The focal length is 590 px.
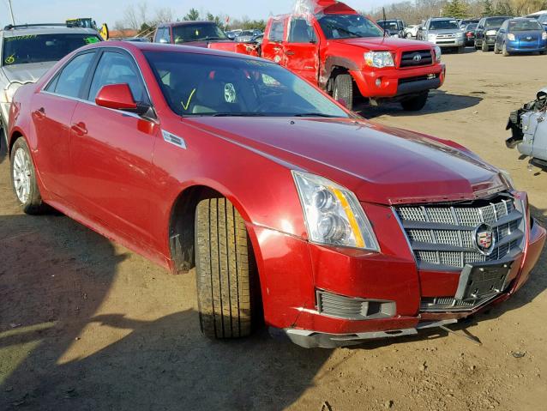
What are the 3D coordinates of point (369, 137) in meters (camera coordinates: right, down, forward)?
(0.56, -0.39, 3.42)

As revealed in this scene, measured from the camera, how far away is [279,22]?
12.2 m

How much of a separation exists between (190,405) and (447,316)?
127 centimetres

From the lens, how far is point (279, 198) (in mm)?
2682

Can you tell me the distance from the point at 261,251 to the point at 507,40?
78.9 ft

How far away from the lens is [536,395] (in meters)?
2.70

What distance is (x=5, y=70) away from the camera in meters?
8.48

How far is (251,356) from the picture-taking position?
3.04 meters

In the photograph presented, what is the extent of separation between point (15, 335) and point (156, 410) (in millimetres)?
1147

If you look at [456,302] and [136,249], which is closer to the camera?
[456,302]

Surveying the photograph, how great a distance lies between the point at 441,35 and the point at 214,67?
86.9 ft

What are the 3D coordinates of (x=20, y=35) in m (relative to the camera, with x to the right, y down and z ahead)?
(-4.03, -2.70, 9.36)

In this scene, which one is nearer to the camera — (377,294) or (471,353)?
(377,294)

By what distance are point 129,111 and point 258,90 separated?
0.94 m

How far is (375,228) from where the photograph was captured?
2.59 metres

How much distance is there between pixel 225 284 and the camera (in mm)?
2959

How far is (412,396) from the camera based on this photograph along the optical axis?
2.69 meters

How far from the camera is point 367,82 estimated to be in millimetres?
10111

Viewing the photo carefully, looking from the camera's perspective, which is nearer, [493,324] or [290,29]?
[493,324]

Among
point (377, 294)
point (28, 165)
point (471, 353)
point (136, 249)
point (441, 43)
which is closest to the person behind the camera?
point (377, 294)

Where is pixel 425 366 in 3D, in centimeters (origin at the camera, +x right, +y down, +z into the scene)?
(76, 80, 293)

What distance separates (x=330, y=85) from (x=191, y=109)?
7806mm

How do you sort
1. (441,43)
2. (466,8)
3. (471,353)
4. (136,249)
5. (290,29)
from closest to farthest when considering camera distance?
(471,353)
(136,249)
(290,29)
(441,43)
(466,8)
